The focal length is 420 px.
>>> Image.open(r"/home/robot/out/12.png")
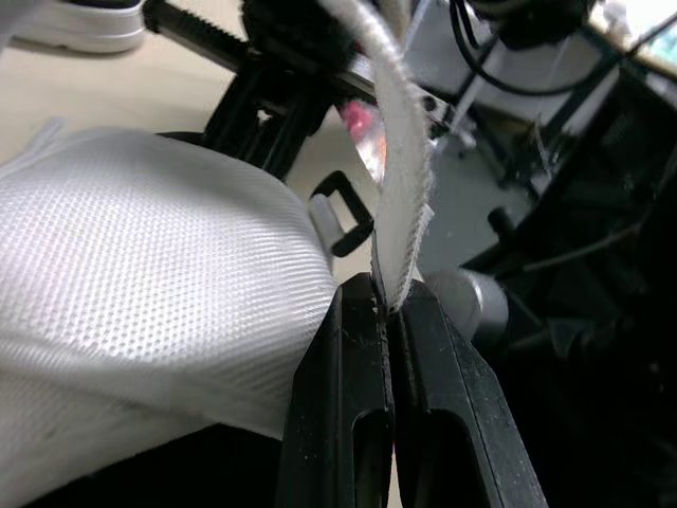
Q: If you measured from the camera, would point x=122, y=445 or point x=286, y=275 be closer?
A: point x=122, y=445
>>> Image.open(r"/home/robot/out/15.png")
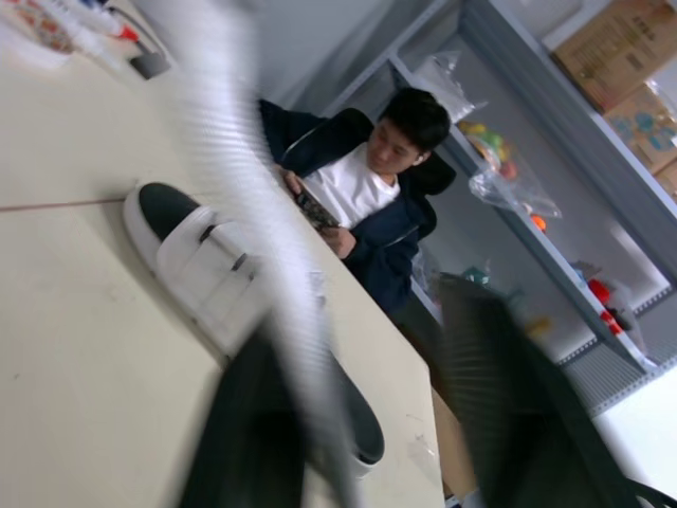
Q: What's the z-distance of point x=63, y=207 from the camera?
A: 0.266 m
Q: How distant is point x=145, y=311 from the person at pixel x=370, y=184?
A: 1.052 m
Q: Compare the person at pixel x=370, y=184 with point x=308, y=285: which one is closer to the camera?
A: point x=308, y=285
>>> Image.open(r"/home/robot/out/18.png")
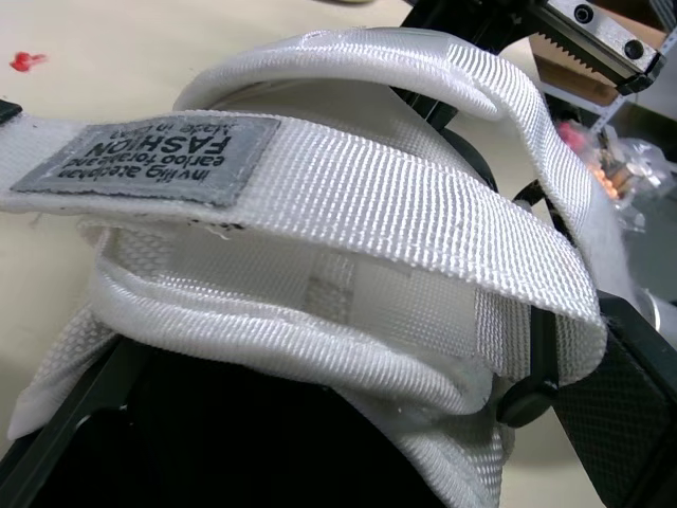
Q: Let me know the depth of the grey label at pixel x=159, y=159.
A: 0.058 m
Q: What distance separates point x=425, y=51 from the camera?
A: 0.066 m
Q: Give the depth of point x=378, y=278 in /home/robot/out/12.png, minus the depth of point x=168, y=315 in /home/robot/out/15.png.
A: -0.188 m
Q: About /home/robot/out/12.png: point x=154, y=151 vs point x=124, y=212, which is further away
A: point x=154, y=151
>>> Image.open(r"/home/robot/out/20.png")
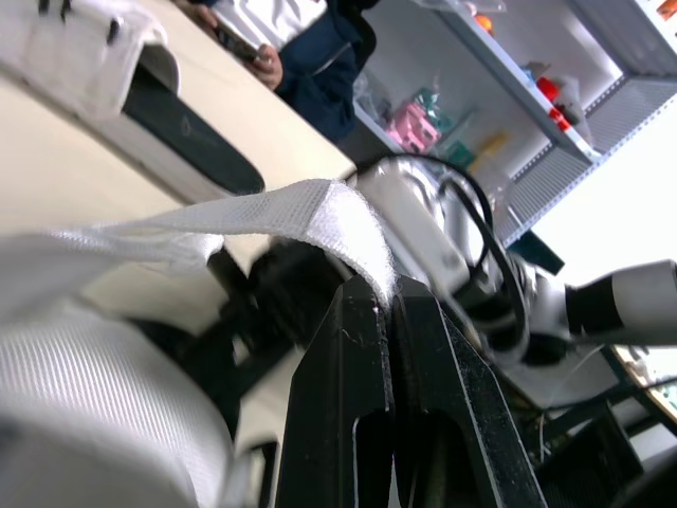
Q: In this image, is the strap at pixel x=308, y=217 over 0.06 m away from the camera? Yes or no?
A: yes
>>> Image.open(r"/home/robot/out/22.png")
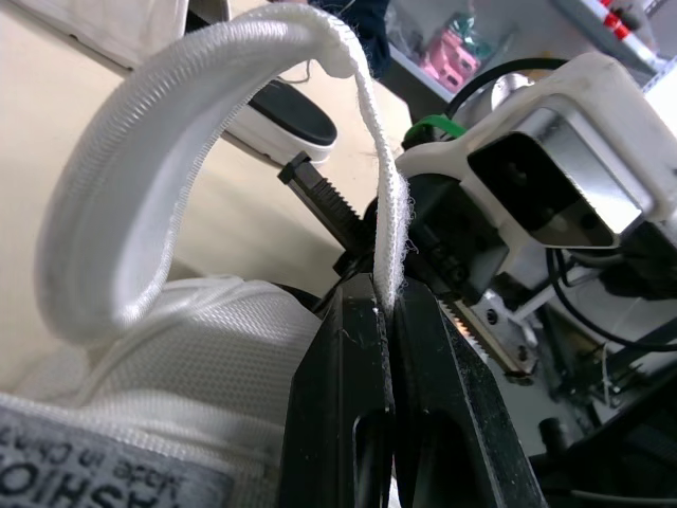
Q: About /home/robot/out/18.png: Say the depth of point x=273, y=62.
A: 0.068 m
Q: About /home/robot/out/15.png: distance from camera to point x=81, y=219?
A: 0.271 m
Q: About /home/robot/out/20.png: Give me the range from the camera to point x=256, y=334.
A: 0.174 m
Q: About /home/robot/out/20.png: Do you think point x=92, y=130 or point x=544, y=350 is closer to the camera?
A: point x=92, y=130
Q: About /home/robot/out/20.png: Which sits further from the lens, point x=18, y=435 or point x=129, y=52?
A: point x=129, y=52
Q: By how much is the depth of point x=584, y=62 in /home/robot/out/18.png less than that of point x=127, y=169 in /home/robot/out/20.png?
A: 0.159 m
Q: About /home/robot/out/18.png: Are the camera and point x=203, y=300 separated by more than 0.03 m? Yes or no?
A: yes
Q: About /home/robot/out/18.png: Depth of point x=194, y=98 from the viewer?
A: 0.075 m
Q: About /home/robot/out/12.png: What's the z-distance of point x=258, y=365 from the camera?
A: 0.077 m
